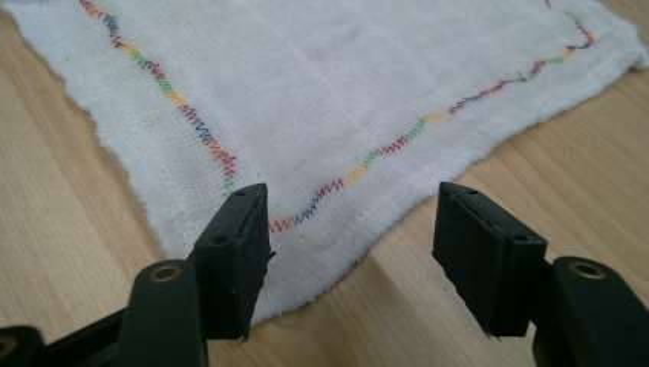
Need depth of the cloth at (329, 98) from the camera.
15.4 cm.
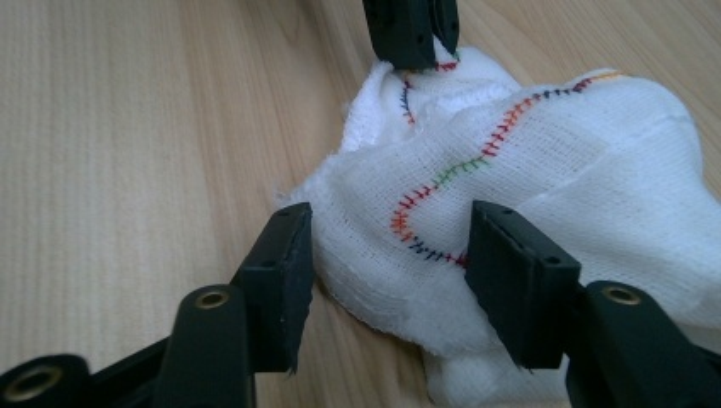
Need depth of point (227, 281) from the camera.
10.8 cm.
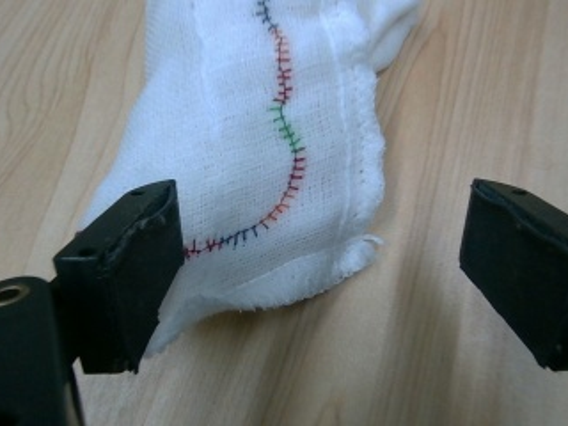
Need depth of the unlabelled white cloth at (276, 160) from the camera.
10.9 cm.
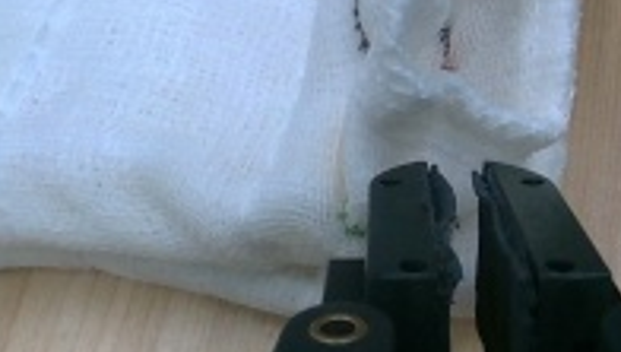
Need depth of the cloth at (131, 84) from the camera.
12.8 cm.
